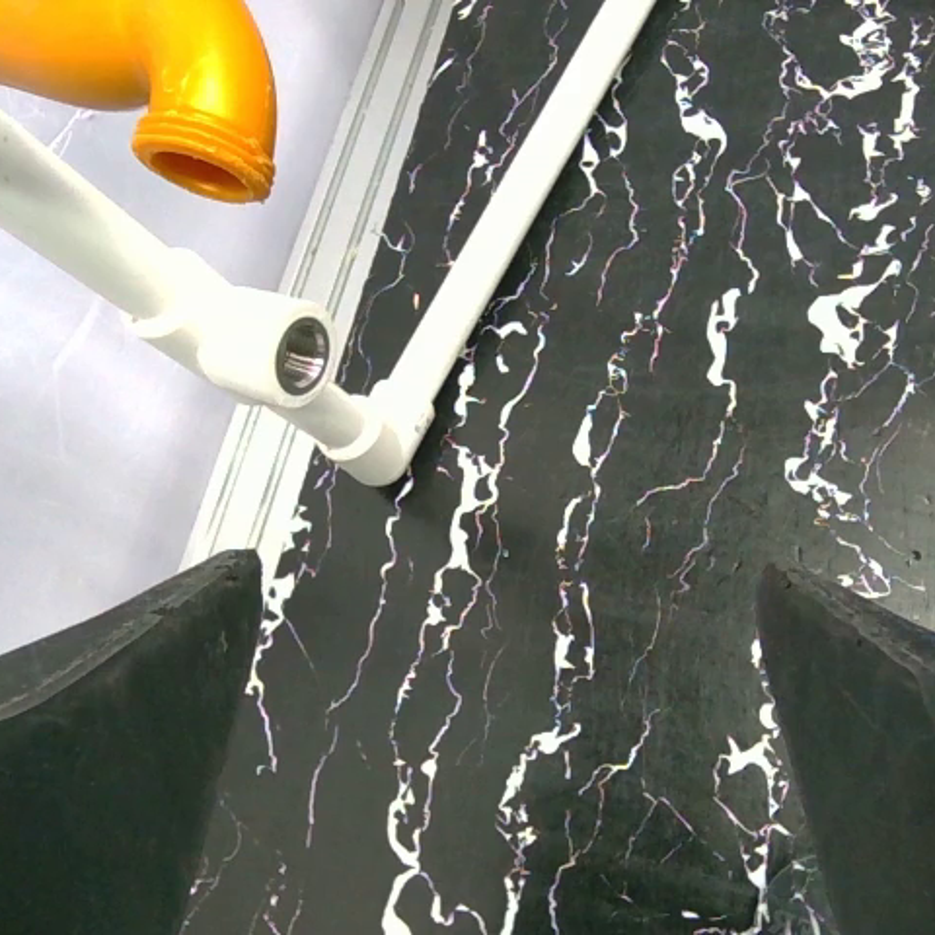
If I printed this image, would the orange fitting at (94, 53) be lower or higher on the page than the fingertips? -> Higher.
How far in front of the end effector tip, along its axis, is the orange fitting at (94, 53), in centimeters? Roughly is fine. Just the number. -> 5
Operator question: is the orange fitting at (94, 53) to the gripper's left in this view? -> Yes.
